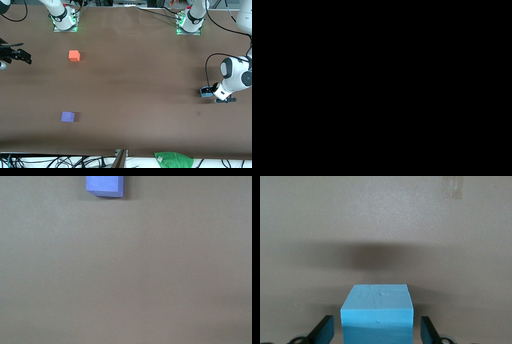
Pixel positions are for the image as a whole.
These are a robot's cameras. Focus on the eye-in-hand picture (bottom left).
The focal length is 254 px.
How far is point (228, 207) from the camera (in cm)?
52.6
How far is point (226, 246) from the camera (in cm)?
54.2
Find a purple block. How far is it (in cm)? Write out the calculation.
Position in the image: (104, 176)
Endpoints: (85, 176), (123, 176)
Apparent span = 123 - 85 = 38 px
True span: about 7.1 cm
Depth = focal length * true span / apparent span = 254 * 7.1 / 38 = 47.5 cm
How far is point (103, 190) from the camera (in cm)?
46.6
